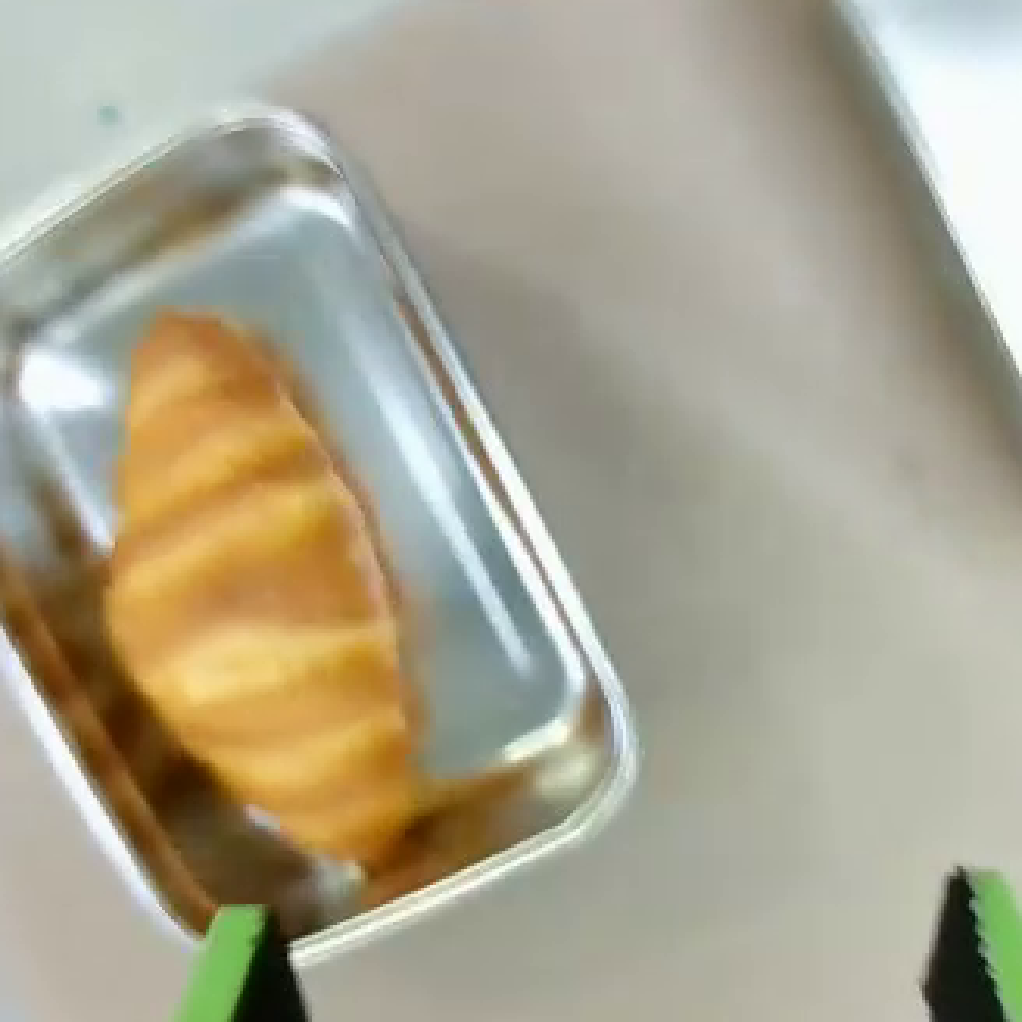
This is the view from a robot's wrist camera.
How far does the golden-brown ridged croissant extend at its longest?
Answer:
~0.130 metres
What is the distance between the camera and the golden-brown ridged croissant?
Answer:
~0.251 metres
